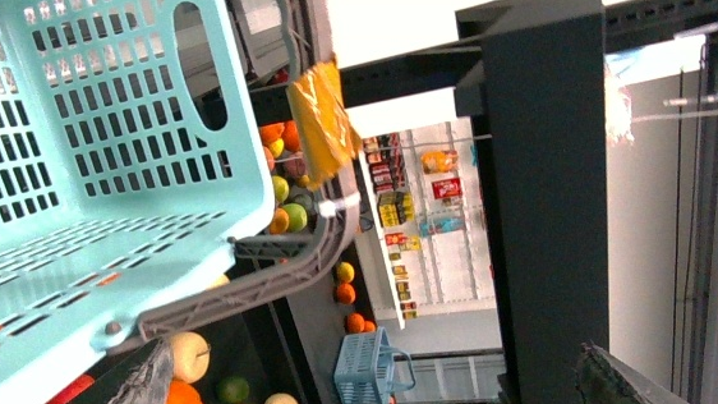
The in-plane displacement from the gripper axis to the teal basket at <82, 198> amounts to 23.6 cm left and 12.6 cm down.
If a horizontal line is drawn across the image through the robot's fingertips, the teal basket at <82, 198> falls above it.
